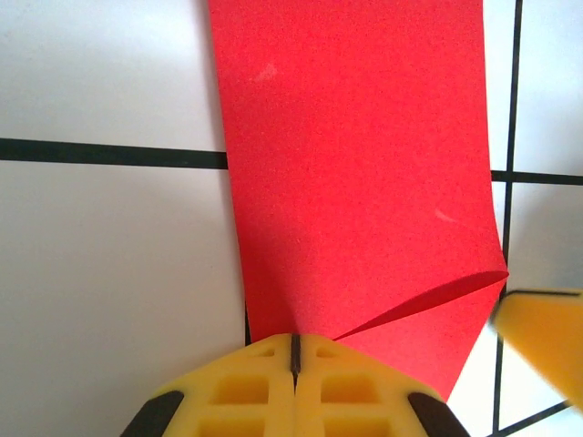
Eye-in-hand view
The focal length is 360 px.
Q: Is the camera more than 10 cm away from point (40, 207)? Answer yes or no.
A: No.
Q: How far is point (431, 21) from me, looking through this camera?
A: 10.4 cm.
Q: depth check: point (245, 411) vs point (384, 291), which is farther
A: Probably point (384, 291).
Q: does the camera sit more than 3.2 cm from point (56, 103)
Answer yes or no.
A: Yes.
